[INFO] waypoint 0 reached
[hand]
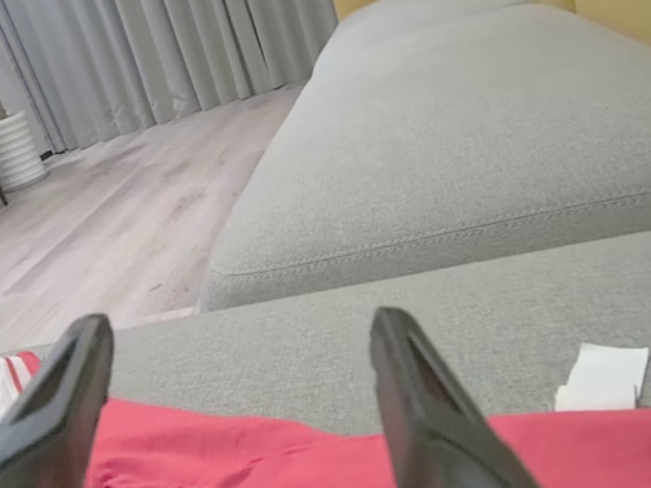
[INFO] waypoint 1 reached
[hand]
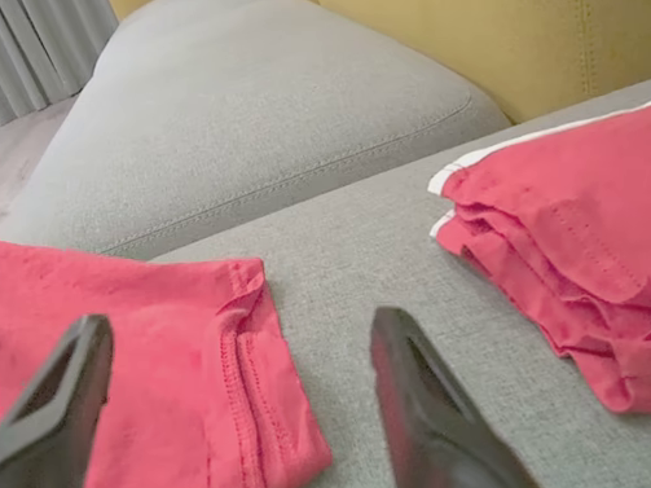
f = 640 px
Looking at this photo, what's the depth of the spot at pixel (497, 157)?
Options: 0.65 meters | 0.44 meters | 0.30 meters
0.30 meters
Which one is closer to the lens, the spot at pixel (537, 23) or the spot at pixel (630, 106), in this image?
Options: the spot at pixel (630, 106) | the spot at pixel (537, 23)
the spot at pixel (630, 106)
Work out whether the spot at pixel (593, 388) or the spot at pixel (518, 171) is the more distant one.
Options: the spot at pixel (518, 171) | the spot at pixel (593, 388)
the spot at pixel (518, 171)
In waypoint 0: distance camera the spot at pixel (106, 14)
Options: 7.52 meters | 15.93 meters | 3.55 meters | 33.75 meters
3.55 meters
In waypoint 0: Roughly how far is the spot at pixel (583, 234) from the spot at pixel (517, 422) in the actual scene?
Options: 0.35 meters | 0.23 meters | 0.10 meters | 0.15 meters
0.35 meters
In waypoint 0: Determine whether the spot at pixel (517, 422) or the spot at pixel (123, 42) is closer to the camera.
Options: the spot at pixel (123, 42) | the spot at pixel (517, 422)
the spot at pixel (517, 422)
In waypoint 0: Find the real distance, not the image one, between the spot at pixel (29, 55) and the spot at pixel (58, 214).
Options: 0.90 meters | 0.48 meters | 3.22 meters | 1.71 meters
1.71 meters
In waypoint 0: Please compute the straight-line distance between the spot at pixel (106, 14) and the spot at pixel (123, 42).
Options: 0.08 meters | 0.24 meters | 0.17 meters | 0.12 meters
0.17 meters
